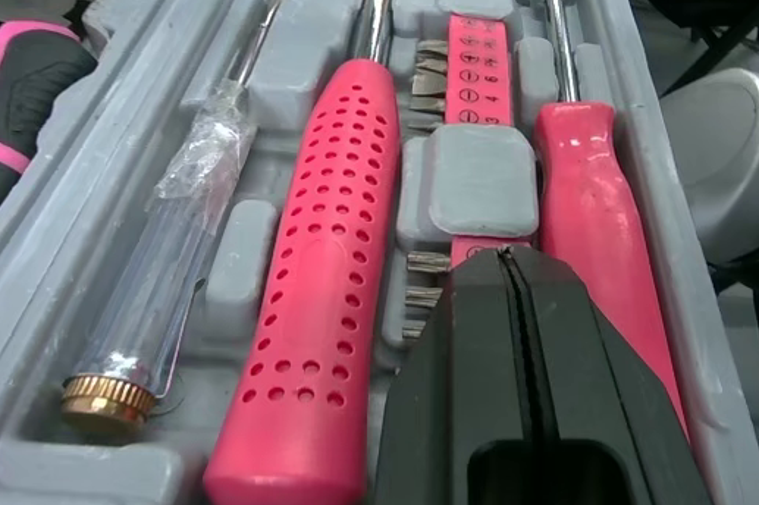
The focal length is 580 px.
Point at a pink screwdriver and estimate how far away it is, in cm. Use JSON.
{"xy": [589, 218], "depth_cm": 11.8}
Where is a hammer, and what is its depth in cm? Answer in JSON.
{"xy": [289, 452], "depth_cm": 8.4}
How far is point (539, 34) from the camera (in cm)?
17.4
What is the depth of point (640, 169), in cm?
13.1
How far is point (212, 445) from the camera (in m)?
0.092
